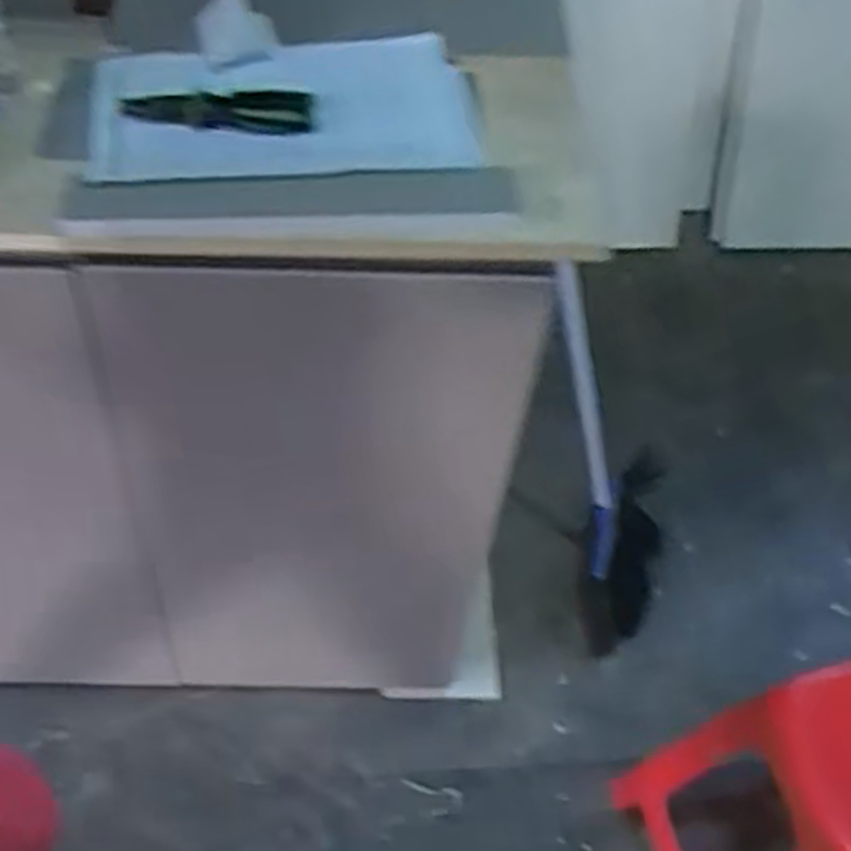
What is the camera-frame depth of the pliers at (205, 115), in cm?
91.1
